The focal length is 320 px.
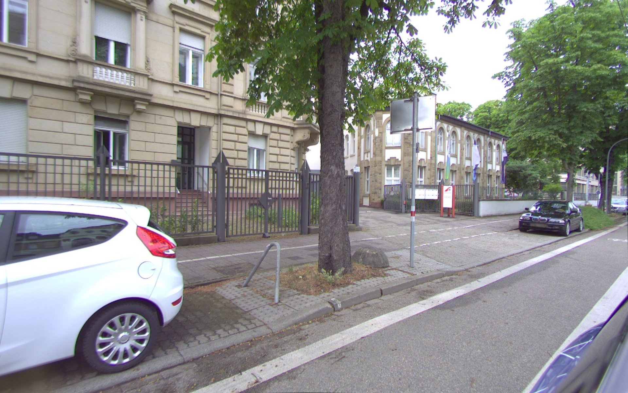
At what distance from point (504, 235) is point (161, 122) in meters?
14.0

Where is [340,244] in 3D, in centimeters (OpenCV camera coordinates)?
(86, 137, 895)

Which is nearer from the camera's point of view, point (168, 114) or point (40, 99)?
point (40, 99)

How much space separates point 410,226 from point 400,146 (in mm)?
13091

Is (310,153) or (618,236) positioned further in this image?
(310,153)

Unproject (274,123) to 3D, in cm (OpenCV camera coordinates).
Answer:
(-179, -340, 1663)

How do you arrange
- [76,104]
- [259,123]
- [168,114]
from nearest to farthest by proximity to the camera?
[76,104] < [168,114] < [259,123]

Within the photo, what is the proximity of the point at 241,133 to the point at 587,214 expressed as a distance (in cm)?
1865

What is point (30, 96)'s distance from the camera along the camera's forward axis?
34.8ft

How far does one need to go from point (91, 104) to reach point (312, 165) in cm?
3058

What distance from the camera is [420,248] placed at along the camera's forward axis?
29.4 feet

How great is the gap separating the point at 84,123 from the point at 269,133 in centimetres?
772

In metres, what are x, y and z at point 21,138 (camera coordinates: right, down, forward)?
(-9.43, -1.71, 10.63)

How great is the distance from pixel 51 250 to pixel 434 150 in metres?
27.4

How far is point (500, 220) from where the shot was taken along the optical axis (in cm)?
1685

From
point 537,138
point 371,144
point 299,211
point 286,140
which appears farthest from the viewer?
point 371,144

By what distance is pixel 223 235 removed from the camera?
865 cm

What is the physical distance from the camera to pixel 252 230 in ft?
32.0

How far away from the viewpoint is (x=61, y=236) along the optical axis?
3.59 metres

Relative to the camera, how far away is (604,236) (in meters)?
12.6

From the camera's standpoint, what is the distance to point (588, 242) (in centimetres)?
1096

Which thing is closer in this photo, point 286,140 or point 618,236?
point 618,236

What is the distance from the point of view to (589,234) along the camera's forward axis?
13433mm
